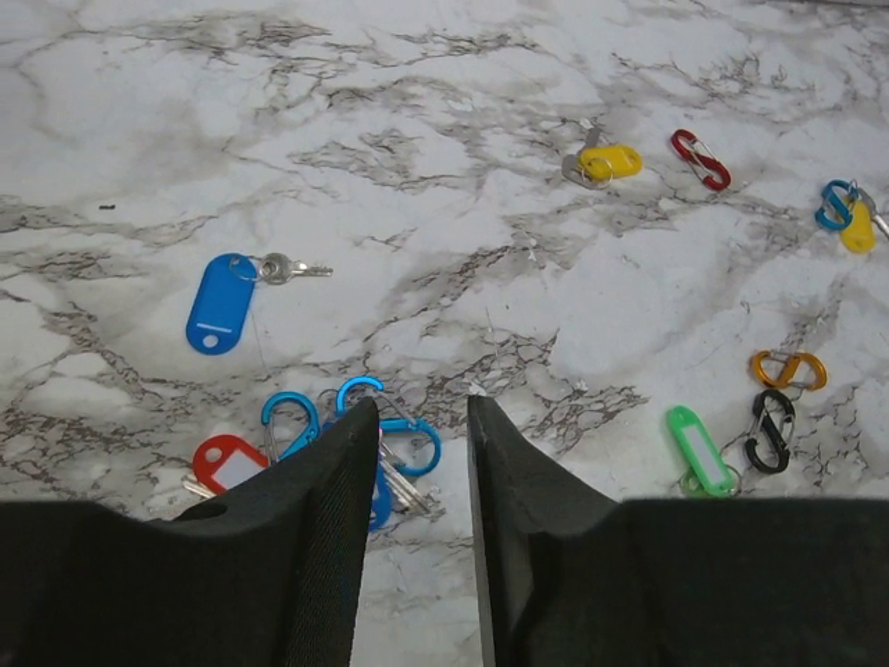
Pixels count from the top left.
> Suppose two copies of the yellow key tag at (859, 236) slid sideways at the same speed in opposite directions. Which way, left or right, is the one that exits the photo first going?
Right
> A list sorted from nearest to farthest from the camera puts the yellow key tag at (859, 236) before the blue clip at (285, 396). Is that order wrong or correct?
Wrong
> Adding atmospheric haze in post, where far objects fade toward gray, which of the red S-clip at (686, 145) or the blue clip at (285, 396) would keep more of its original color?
The blue clip
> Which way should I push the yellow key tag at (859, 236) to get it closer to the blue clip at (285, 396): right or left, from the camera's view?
Left
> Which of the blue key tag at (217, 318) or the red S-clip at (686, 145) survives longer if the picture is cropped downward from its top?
The blue key tag
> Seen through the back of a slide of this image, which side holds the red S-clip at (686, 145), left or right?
Left
